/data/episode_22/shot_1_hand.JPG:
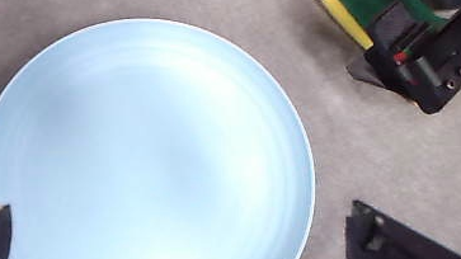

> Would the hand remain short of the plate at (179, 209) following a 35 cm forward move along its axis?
no
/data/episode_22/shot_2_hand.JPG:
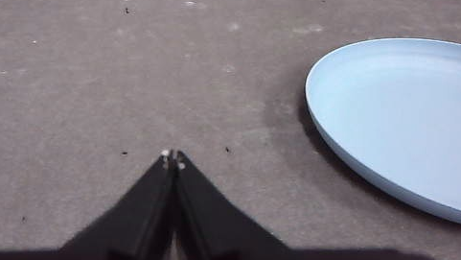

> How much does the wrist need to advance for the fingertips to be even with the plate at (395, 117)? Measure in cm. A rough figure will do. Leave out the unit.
18
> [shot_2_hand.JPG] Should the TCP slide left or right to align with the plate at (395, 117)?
right
